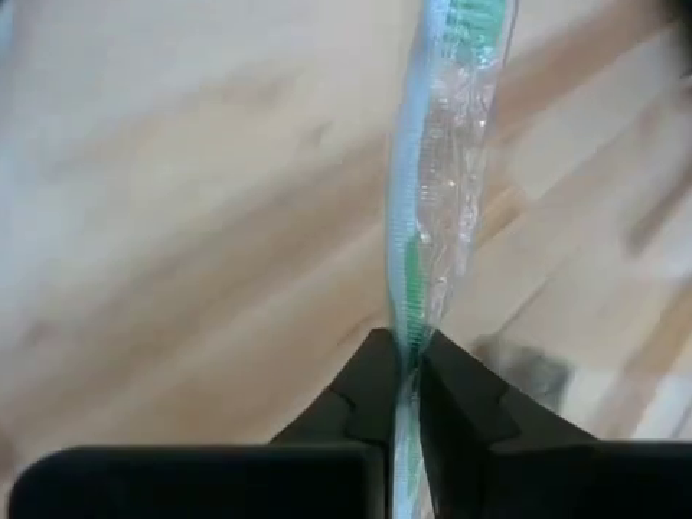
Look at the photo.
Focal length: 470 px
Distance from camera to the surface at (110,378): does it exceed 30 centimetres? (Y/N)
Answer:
N
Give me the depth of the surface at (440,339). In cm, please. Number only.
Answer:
9.7
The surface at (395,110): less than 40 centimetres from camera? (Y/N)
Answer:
Y
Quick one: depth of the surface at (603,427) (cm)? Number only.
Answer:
29.4
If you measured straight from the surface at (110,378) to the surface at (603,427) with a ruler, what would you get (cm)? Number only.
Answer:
28.9
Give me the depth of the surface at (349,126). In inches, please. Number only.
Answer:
8.7
